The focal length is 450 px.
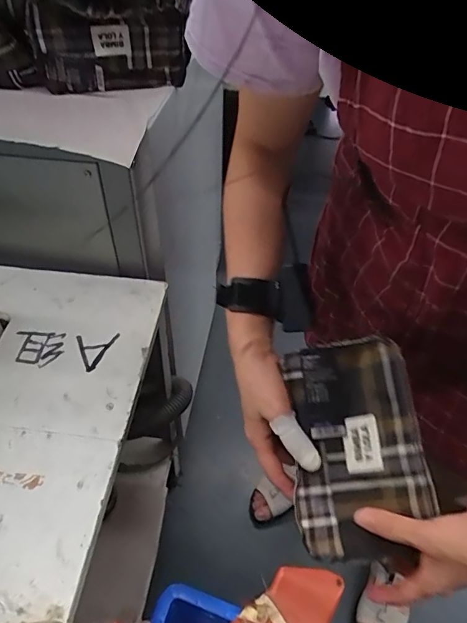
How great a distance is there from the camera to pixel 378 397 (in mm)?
445

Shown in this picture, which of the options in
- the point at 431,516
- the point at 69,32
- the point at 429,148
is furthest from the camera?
the point at 69,32

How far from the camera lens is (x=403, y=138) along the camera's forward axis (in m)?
0.298

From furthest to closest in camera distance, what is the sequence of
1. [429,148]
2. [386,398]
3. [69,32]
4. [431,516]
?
[69,32] → [386,398] → [431,516] → [429,148]

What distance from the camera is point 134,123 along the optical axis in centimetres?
65.1

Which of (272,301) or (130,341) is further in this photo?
(130,341)

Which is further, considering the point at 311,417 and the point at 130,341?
the point at 130,341

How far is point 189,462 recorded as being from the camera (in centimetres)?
118.2

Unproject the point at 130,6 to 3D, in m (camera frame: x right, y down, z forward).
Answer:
(-0.130, -0.387, 0.567)

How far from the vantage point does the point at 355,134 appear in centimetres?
33.4

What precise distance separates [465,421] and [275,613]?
14.59 inches

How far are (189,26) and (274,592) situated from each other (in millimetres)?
462

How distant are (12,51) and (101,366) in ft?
1.445

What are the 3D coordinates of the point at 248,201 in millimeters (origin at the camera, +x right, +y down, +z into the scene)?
(16, -115, 475)

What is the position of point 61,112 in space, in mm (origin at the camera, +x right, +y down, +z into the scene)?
(-241, -279, 624)

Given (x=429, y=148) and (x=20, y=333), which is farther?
(x=20, y=333)

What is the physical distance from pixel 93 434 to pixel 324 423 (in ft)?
0.864

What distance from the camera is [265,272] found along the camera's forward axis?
1.559 ft

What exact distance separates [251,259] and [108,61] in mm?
371

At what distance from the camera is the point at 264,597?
0.360m

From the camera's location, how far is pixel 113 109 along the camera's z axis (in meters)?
0.653

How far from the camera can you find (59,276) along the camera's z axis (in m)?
0.694

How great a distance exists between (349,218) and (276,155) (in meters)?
0.131
